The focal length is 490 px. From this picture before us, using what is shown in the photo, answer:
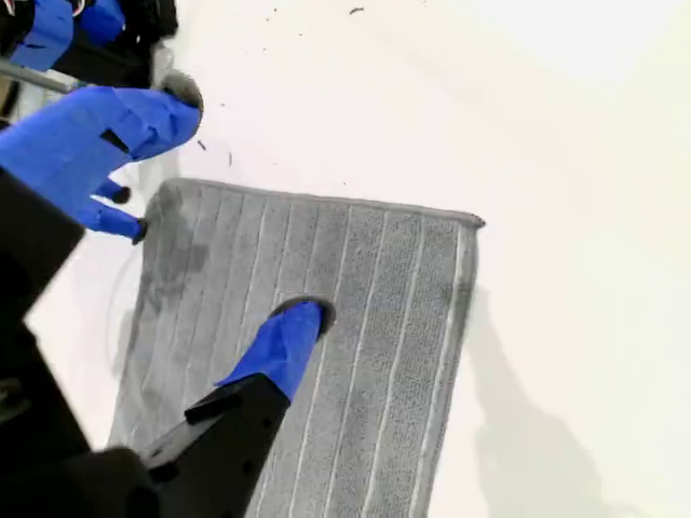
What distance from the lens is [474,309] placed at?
0.702 feet

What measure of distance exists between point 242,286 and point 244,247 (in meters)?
0.02

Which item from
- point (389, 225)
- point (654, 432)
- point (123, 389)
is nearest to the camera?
point (654, 432)

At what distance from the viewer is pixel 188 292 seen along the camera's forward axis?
1.082ft

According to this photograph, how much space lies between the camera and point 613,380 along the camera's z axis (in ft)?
0.59

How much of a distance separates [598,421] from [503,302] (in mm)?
56

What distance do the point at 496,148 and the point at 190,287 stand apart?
21.7 cm

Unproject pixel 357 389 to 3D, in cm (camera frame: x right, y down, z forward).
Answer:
(0.4, 6.6, 24.7)

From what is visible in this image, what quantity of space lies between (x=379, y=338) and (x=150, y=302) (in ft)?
0.65

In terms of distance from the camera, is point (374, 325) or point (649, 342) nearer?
point (649, 342)

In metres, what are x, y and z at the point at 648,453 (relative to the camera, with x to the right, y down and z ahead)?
(0.105, 0.069, 0.172)

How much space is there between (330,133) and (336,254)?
66mm

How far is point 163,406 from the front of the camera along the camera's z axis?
1.117 ft

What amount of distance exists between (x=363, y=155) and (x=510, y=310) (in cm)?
10.7

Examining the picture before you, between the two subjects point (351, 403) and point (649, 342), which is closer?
point (649, 342)

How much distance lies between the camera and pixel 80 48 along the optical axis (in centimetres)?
31.7

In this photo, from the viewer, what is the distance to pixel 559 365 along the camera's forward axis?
192 millimetres

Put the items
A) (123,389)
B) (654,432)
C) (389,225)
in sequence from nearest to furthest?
(654,432), (389,225), (123,389)

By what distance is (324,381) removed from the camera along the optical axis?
0.852 ft

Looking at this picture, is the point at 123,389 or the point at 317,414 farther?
the point at 123,389

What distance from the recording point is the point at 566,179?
0.638 feet

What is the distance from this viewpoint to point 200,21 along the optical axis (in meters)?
0.34

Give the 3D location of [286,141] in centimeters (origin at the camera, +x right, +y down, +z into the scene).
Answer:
(-3.6, -6.8, 28.3)
